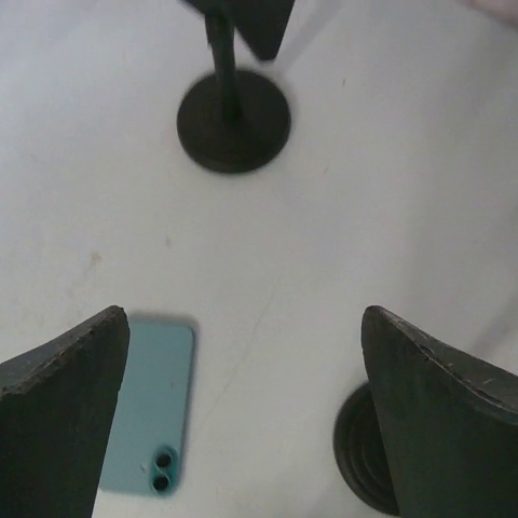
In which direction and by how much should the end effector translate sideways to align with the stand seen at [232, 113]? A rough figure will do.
left by 1 centimetre
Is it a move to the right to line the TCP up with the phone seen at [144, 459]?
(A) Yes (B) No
(B)
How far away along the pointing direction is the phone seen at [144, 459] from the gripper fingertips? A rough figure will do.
4 centimetres
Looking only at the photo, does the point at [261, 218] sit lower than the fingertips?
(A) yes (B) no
(B)
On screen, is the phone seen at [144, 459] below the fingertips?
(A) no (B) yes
(B)
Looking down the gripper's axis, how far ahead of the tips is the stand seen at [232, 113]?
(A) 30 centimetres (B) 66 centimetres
(A)
